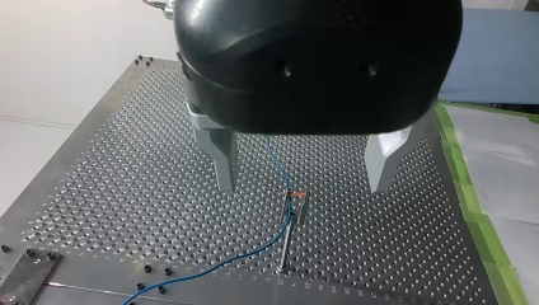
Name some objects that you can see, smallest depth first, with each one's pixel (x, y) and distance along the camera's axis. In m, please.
1. metal bar: [33, 267], 0.548 m
2. metal rod: [281, 267], 0.591 m
3. green tape: [504, 280], 0.625 m

